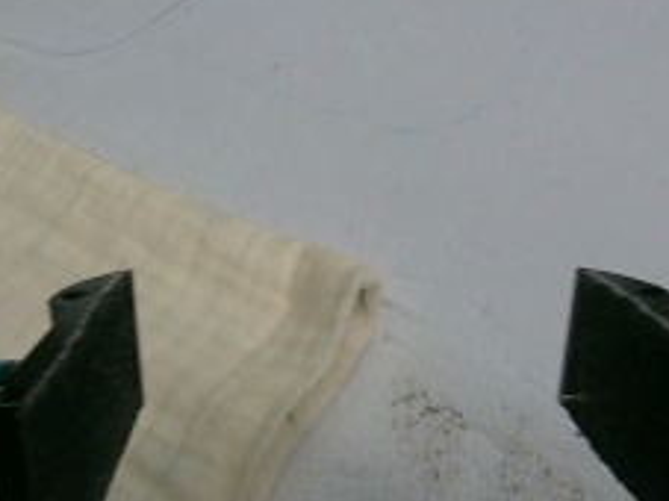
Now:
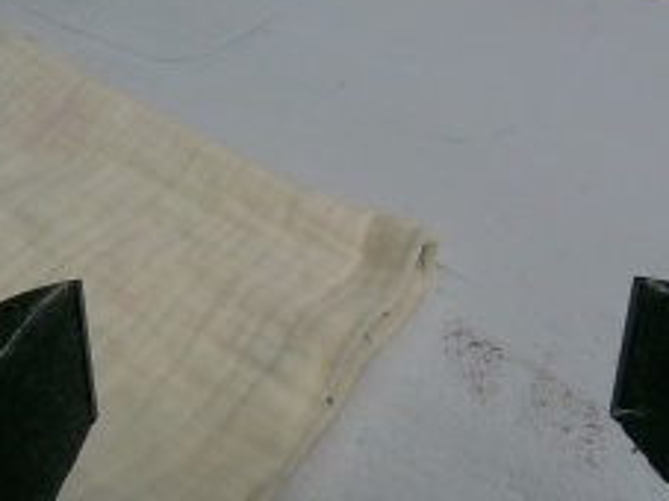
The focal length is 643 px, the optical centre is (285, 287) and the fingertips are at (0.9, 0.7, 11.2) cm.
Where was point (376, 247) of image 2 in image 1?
[304, 292]
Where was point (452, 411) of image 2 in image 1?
out of view
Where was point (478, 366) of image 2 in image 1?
[435, 442]
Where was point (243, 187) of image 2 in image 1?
[141, 221]
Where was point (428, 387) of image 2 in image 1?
[371, 476]
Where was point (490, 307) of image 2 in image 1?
[450, 357]
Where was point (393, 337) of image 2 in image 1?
[327, 410]
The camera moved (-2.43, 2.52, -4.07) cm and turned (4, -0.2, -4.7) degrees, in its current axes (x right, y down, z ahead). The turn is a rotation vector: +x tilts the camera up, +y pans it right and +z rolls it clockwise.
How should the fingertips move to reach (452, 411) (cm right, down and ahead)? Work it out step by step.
Match in image 1: out of view, so can't triangulate
Depth ≈ 17.1 cm
Right of the camera = (x − centre x) × depth ÷ focal length = (452 − 285) × 17.1 ÷ 643 = 4.4 cm
Down from the camera = (y − centre y) × depth ÷ focal length = (411 − 287) × 17.1 ÷ 643 = 3.3 cm
Offset = (right, down, depth) − fingertips = (4.4, 3.3, 17.1) − (0.9, 0.7, 11.2) = (3.5, 2.6, 5.9) cm
Would closing now pinch that exact spot? no
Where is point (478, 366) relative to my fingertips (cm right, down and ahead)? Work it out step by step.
Match in image 1: (435, 442)
Lens distortion: small
Without the rotation = (435, 442) rotated by (-4, 0.2, 4.7) degrees = (425, 503)
Disparity in y = 503 − 366 = 137 px
Pixels from centre = 503 − 287 = 216 px
Depth = (focal length × move down − pixels from centre × move ahead) ÷ disparity = (643 × 2.52 − 216 × (-4.07)) ÷ 137 = (1620.36 − (-879.12)) ÷ 137 = 2499.48 ÷ 137 = 18.2 cm
Right of the camera = (x − centre x) × depth ÷ focal length = (478 − 285) × 18.2 ÷ 643 = 5.5 cm
Down from the camera = (y − centre y) × depth ÷ focal length = (366 − 287) × 18.2 ÷ 643 = 2.2 cm
Offset = (right, down, depth) − fingertips = (5.5, 2.2, 18.2) − (0.9, 0.7, 11.2) = (4.6, 1.5, 7.0) cm
Would closing now pinch that exact spot? no
